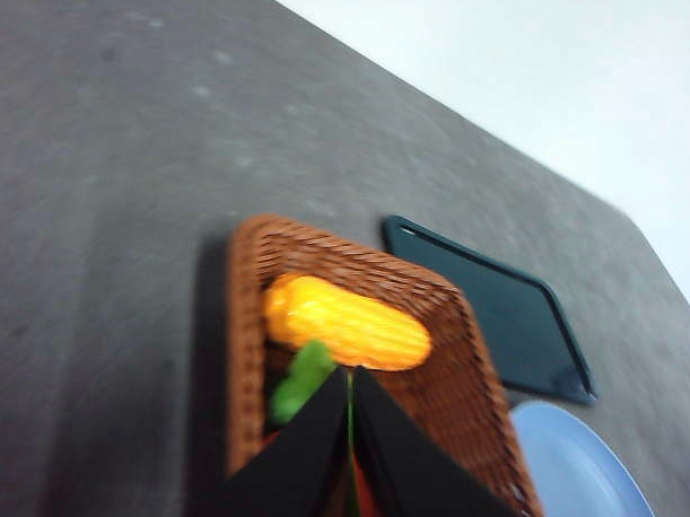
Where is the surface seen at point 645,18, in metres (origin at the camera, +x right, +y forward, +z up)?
(0.455, 0.767, 0.364)

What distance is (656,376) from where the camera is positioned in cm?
70.2

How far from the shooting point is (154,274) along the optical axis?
0.32 m

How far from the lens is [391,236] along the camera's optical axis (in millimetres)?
498

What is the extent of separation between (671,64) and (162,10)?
79.6cm

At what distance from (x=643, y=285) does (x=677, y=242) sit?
1.215 feet

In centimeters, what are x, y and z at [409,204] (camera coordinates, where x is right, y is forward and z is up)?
(7.2, 57.3, 6.0)

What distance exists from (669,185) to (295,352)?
1069 mm

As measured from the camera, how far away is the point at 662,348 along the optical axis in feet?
2.57

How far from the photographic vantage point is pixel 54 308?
27.4 centimetres

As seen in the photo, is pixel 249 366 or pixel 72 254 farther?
pixel 72 254

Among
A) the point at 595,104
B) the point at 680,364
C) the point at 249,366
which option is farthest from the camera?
the point at 595,104

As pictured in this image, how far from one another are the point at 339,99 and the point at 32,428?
1.613ft

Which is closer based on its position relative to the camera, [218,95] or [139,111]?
[139,111]

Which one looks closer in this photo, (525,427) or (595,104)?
(525,427)

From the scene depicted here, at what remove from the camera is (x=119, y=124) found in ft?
1.25

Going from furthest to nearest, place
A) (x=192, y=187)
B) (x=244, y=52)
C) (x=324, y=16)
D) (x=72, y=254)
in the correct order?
(x=324, y=16), (x=244, y=52), (x=192, y=187), (x=72, y=254)

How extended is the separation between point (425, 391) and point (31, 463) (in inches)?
9.55

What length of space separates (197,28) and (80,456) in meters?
0.43

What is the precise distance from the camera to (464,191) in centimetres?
68.9

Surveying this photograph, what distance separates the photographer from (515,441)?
12.99 inches

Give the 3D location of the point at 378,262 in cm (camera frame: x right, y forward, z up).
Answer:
(2.4, 35.9, -0.3)

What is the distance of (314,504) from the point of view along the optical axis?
2.84 inches
